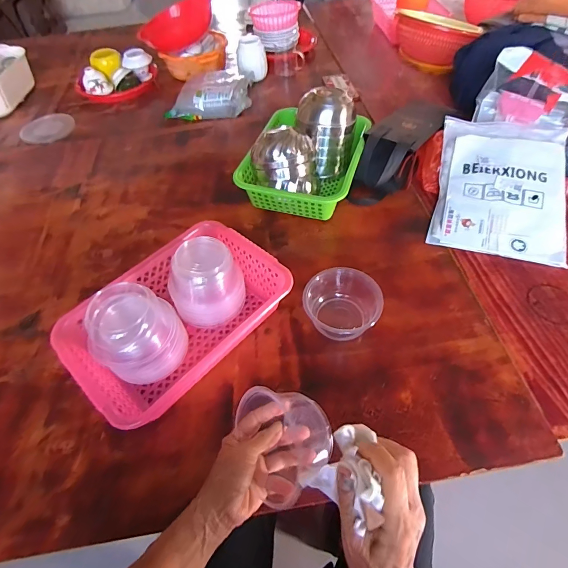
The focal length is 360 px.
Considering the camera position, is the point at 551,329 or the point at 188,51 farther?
the point at 188,51

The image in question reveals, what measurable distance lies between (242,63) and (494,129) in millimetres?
726

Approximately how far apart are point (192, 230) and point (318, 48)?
3.405 ft

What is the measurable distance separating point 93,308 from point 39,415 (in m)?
0.19

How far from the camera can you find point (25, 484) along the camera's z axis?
0.47m

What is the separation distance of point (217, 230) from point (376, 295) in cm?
28.6

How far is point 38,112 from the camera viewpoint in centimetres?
112.3

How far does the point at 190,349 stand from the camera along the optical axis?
0.56 meters

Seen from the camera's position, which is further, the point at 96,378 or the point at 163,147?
the point at 163,147

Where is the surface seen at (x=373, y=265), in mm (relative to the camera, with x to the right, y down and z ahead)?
(160, -33, 640)

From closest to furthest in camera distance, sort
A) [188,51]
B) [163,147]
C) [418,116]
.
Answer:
[418,116]
[163,147]
[188,51]

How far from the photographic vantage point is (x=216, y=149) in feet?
2.92

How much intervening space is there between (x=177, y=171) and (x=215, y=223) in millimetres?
312

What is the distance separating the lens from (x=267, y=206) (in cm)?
71.0

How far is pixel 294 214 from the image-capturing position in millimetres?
713

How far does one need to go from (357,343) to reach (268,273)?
0.18 m

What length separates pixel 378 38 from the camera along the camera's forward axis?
1268mm

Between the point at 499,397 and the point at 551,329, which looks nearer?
the point at 499,397

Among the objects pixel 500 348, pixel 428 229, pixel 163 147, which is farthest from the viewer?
pixel 163 147

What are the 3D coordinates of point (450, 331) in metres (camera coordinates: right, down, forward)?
(0.256, 0.073, 0.550)

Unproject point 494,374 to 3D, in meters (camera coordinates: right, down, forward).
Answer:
(0.299, 0.127, 0.507)

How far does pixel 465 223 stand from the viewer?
654mm

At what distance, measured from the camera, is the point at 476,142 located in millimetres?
713
